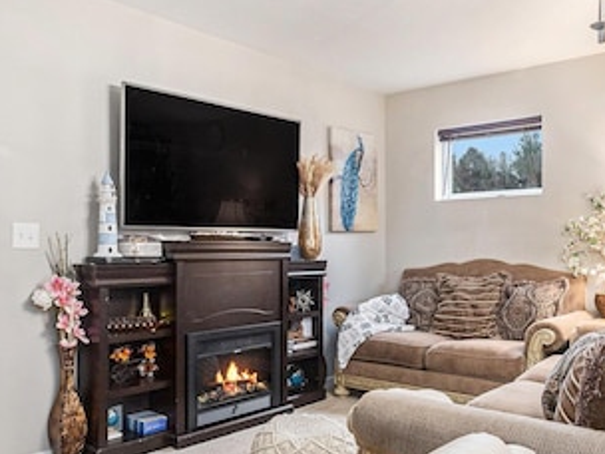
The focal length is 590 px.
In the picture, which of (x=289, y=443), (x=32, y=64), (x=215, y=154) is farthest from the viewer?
(x=215, y=154)

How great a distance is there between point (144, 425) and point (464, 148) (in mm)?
3373

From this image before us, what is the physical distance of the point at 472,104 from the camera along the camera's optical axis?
16.2 ft

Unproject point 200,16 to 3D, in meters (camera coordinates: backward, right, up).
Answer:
(-3.77, -0.62, 1.28)

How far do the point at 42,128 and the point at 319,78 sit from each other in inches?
90.0

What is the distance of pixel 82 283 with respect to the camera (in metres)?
3.29

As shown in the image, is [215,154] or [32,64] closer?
[32,64]

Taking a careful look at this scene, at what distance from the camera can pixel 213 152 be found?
384 centimetres

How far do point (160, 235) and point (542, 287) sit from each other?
2.68 m

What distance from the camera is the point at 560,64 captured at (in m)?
4.43

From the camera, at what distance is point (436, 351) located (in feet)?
13.1

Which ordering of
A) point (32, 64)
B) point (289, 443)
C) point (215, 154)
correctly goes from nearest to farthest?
point (289, 443) < point (32, 64) < point (215, 154)

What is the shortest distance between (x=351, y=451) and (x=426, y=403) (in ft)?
3.29

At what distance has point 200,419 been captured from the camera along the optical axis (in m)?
3.48

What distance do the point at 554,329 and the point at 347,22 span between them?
232 cm

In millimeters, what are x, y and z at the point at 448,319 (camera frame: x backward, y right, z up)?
(-4396, 1121, -708)

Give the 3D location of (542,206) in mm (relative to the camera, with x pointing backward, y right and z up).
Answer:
(-4513, 1885, 160)

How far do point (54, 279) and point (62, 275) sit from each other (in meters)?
0.14

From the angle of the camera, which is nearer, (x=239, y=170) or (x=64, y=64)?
(x=64, y=64)

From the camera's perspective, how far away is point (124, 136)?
3407mm

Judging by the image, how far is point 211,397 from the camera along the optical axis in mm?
3648

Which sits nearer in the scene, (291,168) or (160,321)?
(160,321)

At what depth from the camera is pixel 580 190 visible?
14.2 feet
